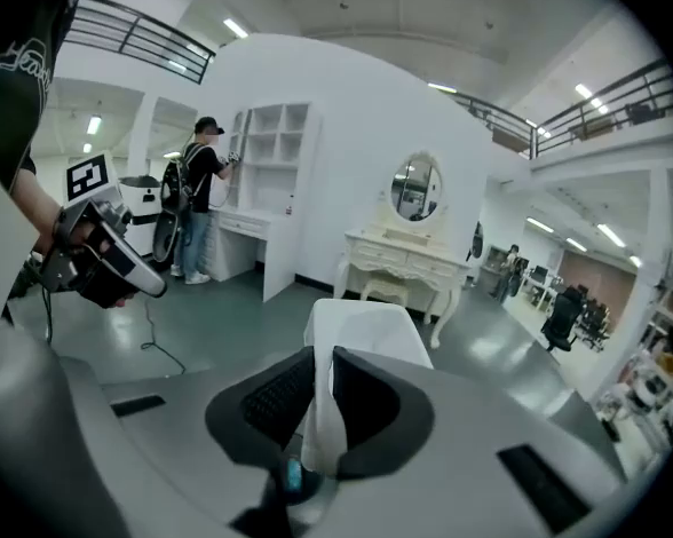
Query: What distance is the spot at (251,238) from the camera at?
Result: Its depth is about 1.91m.
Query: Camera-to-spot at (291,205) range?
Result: I'd estimate 1.56m.
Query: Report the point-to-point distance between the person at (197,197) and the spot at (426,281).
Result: Around 1.99m.
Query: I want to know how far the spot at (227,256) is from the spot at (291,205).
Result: Approximately 0.88m.
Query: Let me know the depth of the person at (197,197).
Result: 1.16m.
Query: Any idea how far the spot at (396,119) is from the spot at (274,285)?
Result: The distance is about 1.96m.
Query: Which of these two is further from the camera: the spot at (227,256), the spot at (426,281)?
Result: The spot at (227,256) is the more distant one.
